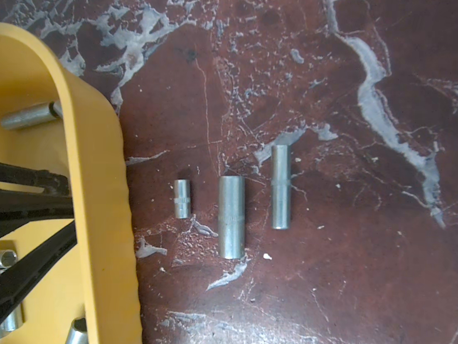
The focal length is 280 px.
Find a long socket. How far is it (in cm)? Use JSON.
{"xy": [232, 183], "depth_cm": 17.1}
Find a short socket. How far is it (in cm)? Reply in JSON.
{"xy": [182, 207], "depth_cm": 18.6}
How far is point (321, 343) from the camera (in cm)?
18.0
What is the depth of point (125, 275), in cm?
17.8
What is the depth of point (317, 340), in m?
0.180
